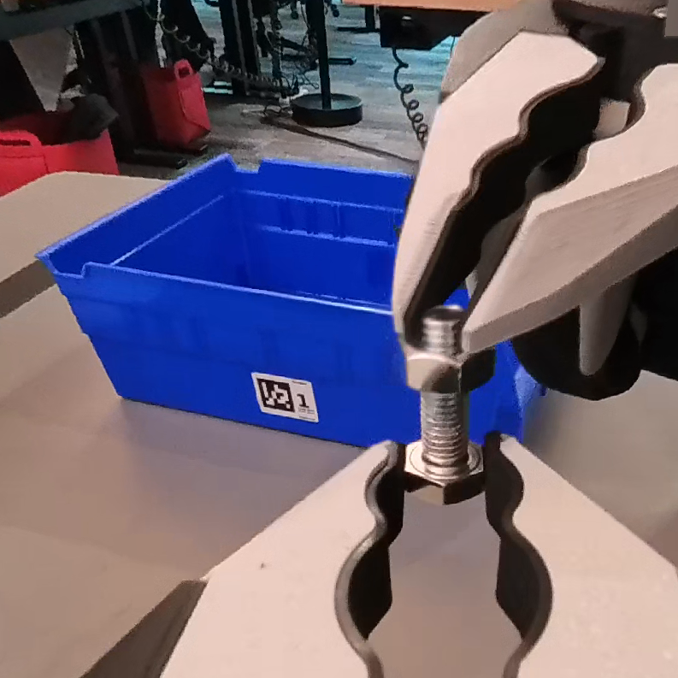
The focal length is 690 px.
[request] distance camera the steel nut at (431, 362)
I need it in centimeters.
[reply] 12.4 cm.
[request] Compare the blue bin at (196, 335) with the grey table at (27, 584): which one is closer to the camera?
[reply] The grey table.
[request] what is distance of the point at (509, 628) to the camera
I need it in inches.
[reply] 11.9 in.
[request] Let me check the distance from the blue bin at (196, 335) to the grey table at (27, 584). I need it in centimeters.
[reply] 16.5 cm.
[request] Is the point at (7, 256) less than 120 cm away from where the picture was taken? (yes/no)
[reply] Yes.
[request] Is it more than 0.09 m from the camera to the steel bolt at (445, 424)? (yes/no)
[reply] Yes.
